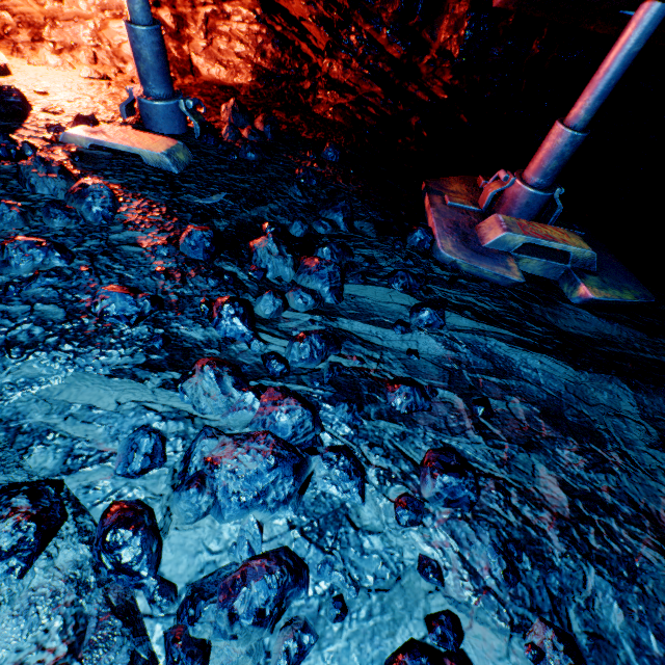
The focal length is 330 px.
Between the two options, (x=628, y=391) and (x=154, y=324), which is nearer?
(x=154, y=324)

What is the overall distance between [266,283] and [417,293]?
3.24 feet

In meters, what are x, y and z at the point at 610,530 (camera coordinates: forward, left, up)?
(1.36, -1.14, -0.81)

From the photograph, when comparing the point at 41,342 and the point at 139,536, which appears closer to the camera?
the point at 139,536

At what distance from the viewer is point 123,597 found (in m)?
0.99

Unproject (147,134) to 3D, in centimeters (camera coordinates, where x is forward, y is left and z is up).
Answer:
(265, 148, 158)

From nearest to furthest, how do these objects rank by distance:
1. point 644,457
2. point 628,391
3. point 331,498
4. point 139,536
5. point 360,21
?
point 139,536 → point 331,498 → point 644,457 → point 628,391 → point 360,21

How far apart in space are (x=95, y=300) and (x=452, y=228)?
100 inches

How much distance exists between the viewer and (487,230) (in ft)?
8.92

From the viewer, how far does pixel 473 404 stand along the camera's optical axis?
64.6 inches

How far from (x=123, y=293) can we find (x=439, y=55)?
4.58 metres

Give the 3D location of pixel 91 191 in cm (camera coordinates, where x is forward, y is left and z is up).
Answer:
(196, 142, 83)

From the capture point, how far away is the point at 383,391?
166cm

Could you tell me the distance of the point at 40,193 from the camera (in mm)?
2014

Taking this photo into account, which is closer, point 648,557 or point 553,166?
point 648,557

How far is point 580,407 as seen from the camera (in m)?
1.83

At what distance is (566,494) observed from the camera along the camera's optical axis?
1.44 metres

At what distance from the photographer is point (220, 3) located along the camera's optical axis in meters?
4.05

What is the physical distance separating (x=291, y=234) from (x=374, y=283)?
0.76m

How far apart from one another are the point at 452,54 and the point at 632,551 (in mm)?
4942

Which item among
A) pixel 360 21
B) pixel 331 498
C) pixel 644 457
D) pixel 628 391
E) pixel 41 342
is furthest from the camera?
pixel 360 21

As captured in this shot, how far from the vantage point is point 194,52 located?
4.38 m

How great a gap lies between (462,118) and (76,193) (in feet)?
14.5
